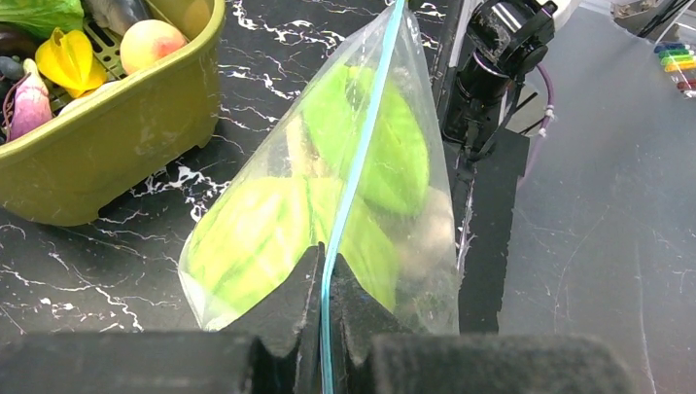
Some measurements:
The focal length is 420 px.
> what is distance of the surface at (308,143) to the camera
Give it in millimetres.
About 180 mm from the camera.
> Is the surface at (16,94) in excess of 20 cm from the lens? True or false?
True.
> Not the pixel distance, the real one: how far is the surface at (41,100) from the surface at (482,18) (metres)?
Around 0.470 m.
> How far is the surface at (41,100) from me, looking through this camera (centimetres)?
40.7 cm or so.
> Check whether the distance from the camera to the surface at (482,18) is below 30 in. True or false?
True.
